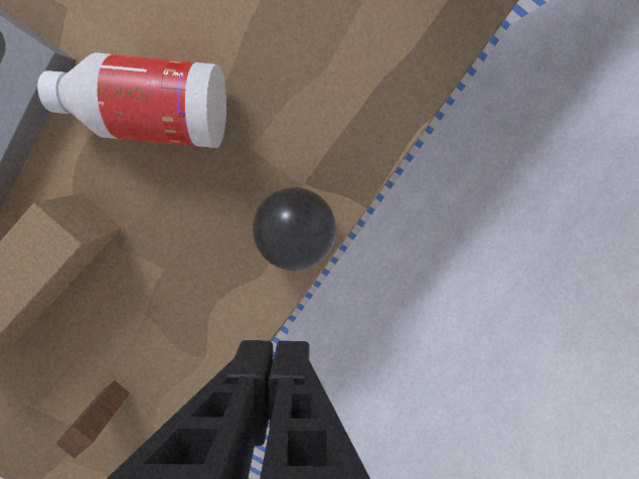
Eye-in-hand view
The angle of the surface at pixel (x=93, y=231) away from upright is 0°.
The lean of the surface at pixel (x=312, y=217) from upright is 52°.
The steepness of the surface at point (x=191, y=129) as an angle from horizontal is 38°.
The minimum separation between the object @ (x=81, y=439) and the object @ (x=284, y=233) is 0.213 m.
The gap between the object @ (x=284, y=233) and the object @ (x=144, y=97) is 0.055 m.
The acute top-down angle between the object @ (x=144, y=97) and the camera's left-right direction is 5°.
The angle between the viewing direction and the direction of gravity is 14°.
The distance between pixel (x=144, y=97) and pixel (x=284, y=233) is 0.136 m.
